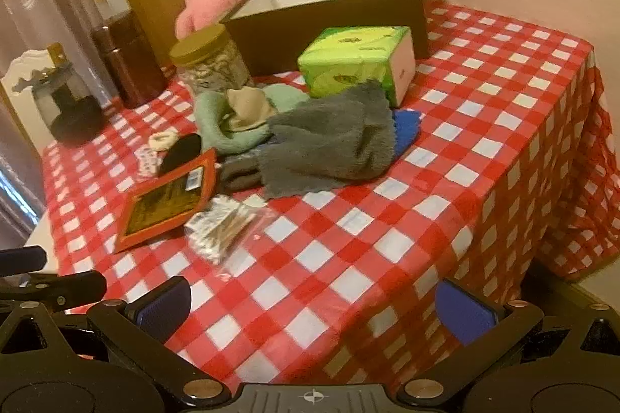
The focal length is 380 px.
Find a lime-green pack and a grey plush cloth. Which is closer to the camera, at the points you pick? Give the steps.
Lime-green pack: pixel (343, 58), depth ≈ 45.7 cm
Grey plush cloth: pixel (337, 140), depth ≈ 38.4 cm
Compare the depths: 38.4 < 45.7
Closer to the camera: grey plush cloth
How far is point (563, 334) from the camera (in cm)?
6.9
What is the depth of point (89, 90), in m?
0.67
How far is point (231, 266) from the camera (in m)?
0.37
